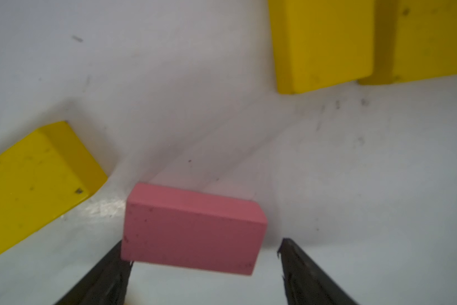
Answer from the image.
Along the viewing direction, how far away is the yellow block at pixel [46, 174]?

7.0cm.

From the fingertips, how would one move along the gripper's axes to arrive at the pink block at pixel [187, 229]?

0.7cm to the left, 2.6cm up and 1.0cm back.

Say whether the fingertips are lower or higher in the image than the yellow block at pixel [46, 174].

Lower.

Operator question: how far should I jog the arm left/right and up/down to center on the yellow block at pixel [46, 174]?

6.0cm to the left and 4.7cm up.

